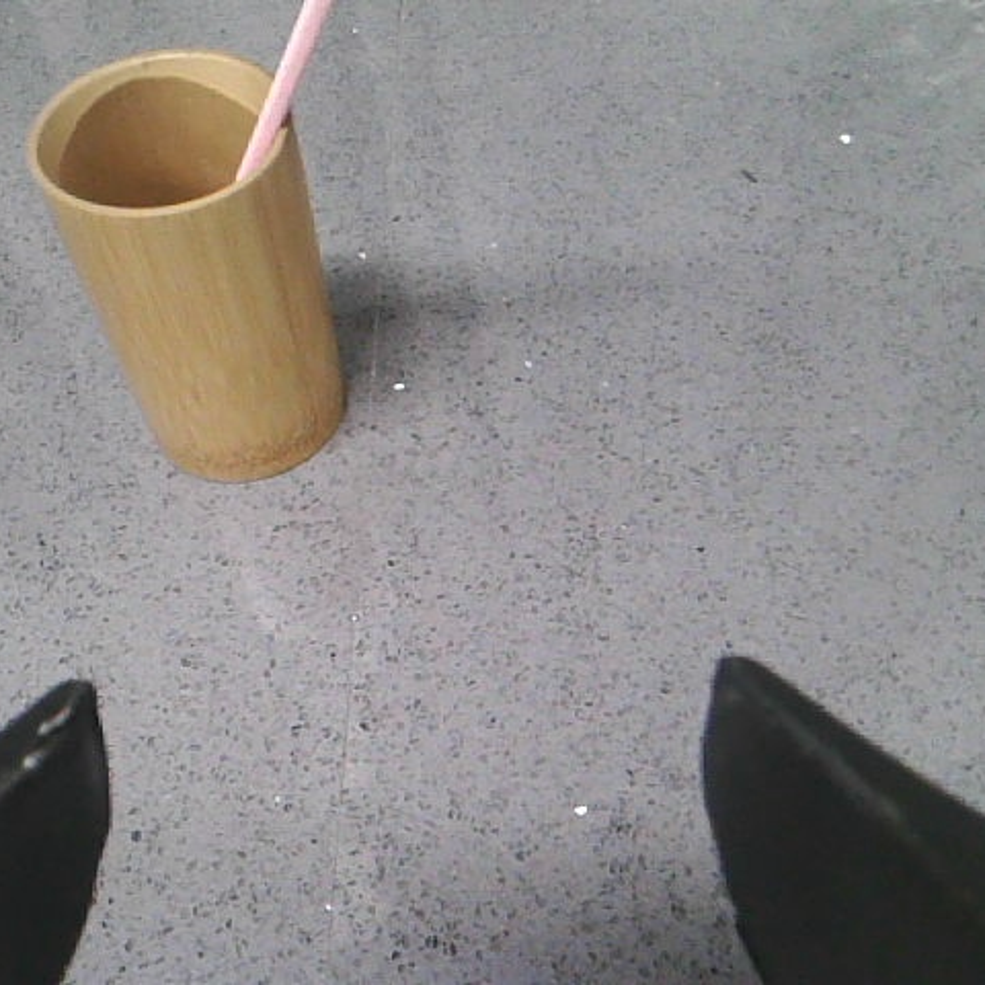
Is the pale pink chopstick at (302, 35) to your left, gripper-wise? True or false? true
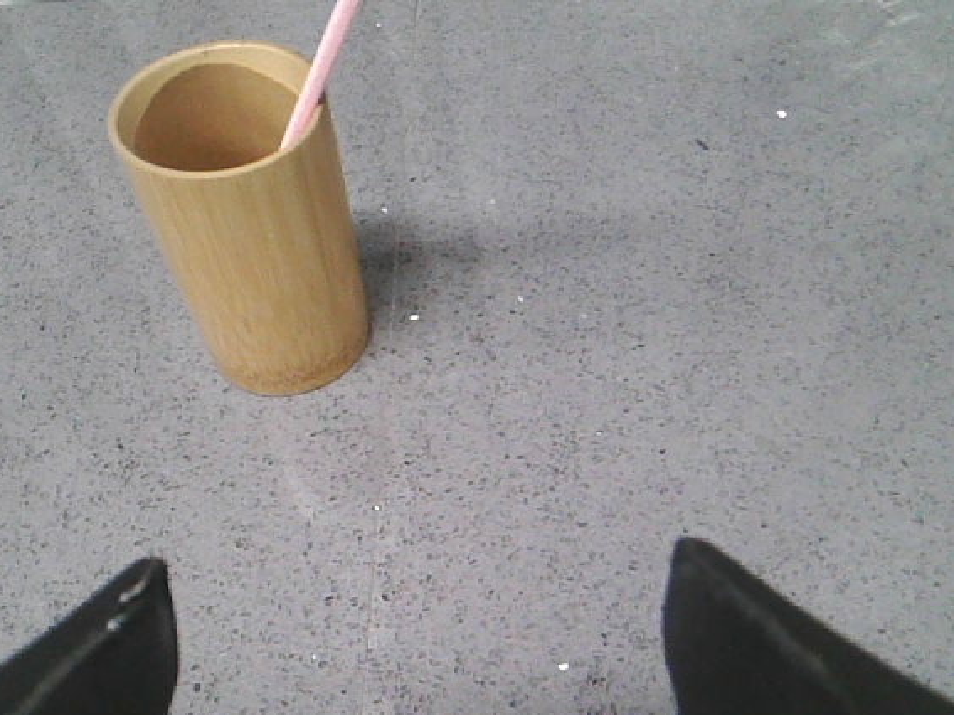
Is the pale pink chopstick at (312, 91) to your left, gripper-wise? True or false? true
